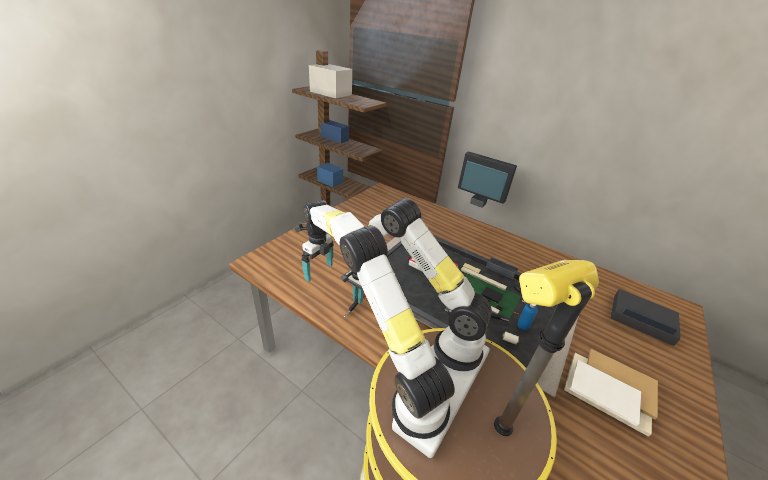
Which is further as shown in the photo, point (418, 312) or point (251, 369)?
point (251, 369)

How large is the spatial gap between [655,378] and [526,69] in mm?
1972

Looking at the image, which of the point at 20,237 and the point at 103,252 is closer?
the point at 20,237

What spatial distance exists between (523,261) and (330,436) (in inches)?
56.84

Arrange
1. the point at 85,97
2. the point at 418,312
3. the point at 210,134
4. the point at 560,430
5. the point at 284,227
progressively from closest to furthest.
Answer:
the point at 560,430, the point at 418,312, the point at 85,97, the point at 210,134, the point at 284,227

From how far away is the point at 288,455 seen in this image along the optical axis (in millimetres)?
1702

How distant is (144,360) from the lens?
2067mm

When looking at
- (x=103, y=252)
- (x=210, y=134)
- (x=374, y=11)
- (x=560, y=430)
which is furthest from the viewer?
(x=374, y=11)

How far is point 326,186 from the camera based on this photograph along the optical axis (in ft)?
9.191

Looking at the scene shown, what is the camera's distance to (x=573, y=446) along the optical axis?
1.121 metres

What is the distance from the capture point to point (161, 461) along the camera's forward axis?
1.637 metres

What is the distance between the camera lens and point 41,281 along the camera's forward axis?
1.777 metres

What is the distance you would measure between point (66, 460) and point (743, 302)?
12.927 ft

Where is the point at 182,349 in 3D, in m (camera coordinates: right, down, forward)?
(-1.292, 0.702, 2.150)

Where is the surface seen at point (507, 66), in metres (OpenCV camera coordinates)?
(0.868, -1.219, 2.356)

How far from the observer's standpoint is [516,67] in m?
2.327

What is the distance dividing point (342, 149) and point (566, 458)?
2222mm

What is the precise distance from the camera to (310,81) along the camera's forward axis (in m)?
2.460

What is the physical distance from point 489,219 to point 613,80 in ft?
4.236

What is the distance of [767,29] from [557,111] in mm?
963

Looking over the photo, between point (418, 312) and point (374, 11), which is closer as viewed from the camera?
point (418, 312)

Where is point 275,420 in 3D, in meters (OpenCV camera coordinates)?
(-0.594, 0.989, 1.837)

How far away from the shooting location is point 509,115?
2.488 meters
